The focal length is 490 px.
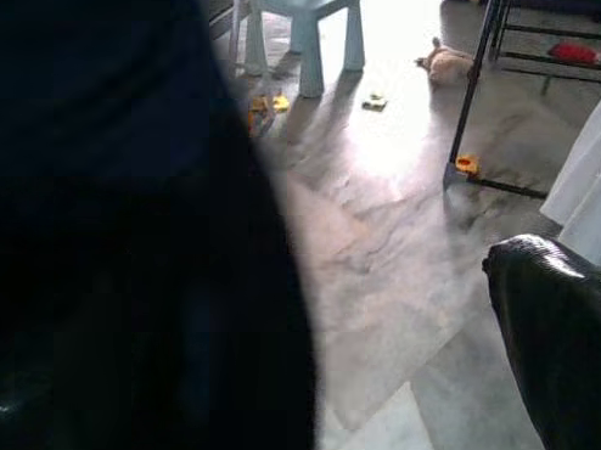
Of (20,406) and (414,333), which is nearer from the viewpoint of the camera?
(20,406)

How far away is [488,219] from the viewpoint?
1.15 meters

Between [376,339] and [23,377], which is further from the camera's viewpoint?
[376,339]

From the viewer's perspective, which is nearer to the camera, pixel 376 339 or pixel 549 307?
pixel 549 307

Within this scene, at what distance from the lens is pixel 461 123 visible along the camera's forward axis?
1167 millimetres

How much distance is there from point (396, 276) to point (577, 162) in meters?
0.43

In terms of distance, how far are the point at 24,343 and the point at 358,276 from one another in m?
0.98

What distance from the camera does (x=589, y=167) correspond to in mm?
671

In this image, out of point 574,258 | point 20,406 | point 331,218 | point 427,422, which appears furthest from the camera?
point 331,218

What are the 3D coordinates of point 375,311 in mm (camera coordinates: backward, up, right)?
(-964, -169, 144)

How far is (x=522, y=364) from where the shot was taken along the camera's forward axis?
0.08 meters

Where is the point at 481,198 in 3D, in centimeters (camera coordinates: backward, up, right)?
(-120.4, 6.3, 43.3)

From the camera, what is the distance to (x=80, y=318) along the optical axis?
0.227ft

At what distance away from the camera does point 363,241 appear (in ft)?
3.62

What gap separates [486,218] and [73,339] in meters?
1.18

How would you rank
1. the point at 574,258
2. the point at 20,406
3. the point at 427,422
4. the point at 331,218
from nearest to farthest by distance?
the point at 20,406 < the point at 574,258 < the point at 427,422 < the point at 331,218

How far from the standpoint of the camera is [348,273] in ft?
3.41

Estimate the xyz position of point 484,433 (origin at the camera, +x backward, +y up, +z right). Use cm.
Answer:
(-79.7, -33.4, 29.4)

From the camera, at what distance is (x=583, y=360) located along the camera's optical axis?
6.8cm

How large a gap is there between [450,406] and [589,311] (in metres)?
0.84

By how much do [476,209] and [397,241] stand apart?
224 millimetres

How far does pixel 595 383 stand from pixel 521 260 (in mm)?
26

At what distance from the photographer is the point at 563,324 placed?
7.3 centimetres
